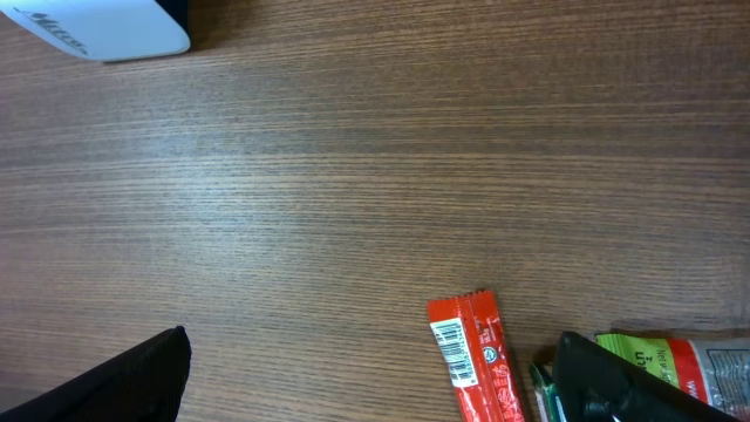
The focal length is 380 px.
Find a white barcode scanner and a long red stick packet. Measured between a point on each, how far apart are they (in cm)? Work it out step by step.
White barcode scanner: at (107, 29), depth ≈ 21.0 cm
Long red stick packet: at (475, 356), depth ≈ 18.6 cm
Offset in the image plane ≈ 26.3 cm
Depth offset = 21.0 - 18.6 = 2.4 cm
Straight-line distance = √(offset in the image plane² + depth offset²) = √(26.3² + 2.4²) = 26.4 cm
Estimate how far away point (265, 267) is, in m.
0.219
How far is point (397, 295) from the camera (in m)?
0.203
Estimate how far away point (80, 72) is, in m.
0.250
